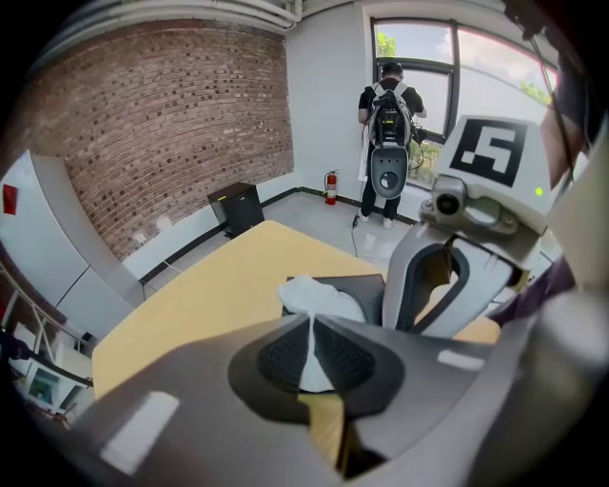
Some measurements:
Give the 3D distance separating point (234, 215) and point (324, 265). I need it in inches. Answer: 52.1 in
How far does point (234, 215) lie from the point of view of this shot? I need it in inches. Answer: 51.4 in
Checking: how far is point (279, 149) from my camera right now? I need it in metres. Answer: 1.836 m
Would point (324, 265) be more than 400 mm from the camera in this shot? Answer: nope
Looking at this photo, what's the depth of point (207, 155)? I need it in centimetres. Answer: 117.9 cm
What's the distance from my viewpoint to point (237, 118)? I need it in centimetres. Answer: 120.5 cm
